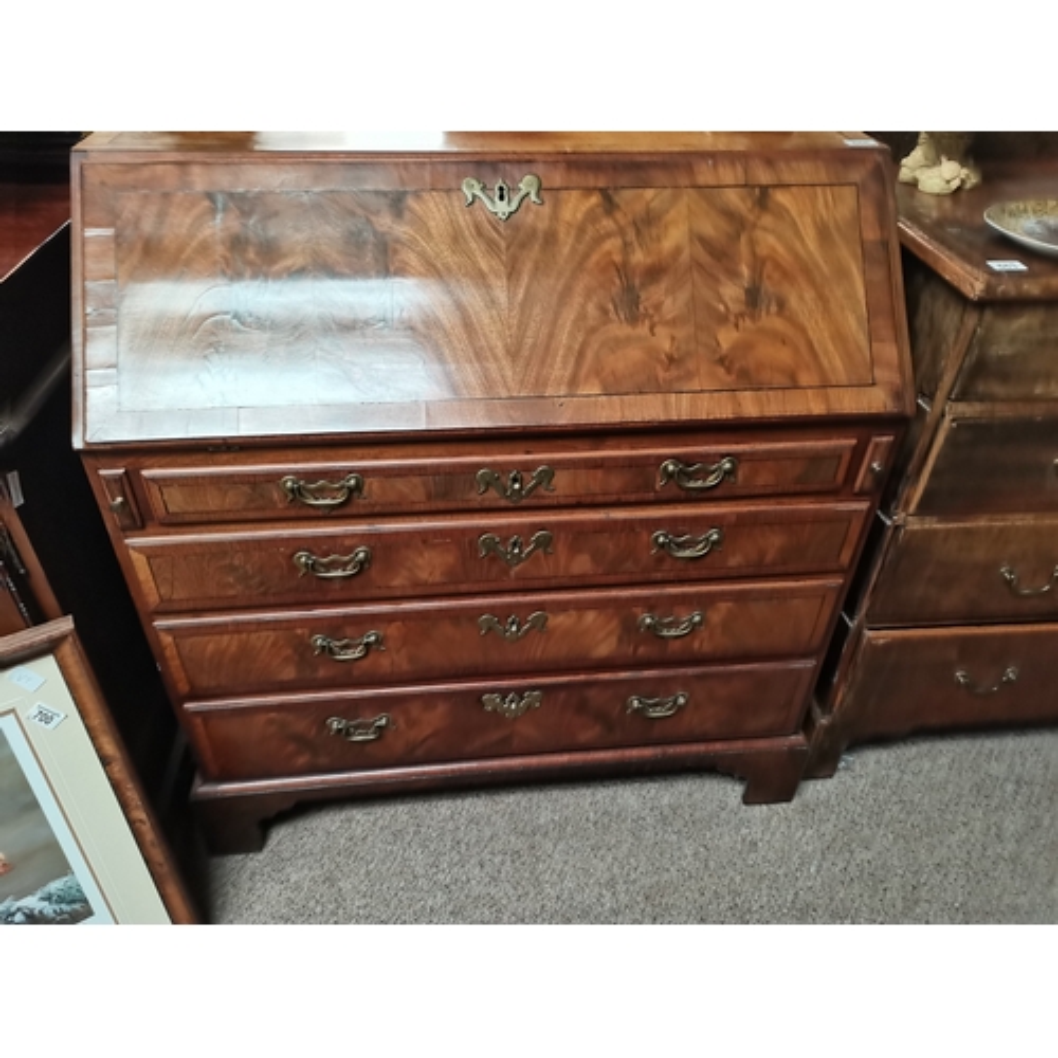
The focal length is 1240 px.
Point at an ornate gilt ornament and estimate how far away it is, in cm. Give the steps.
Location: (502, 195)
Endpoints: (466, 195), (538, 193)
Apparent span = √((538 − 466)² + (195 − 193)²) = 72 px
Actual span ≈ 8.0 cm
Depth = focal length × actual span / apparent span = 1240 × 8.0 / 72 = 137.8 cm
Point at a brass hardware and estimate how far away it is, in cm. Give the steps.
Location: (697, 468)
Endpoints: (659, 477), (737, 470)
Apparent span = √((737 − 659)² + (477 − 470)²) = 78 px
Actual span ≈ 9.0 cm
Depth = focal length × actual span / apparent span = 1240 × 9.0 / 78 = 143.1 cm
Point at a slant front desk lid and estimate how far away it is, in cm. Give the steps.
Location: (481, 280)
Endpoints: (75, 286), (894, 280)
Apparent span = √((894 − 75)² + (286 − 280)²) = 819 px
Actual span ≈ 90.6 cm
Depth = focal length × actual span / apparent span = 1240 × 90.6 / 819 = 137.2 cm
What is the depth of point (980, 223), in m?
1.533
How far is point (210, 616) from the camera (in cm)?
146.1
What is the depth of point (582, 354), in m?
1.384
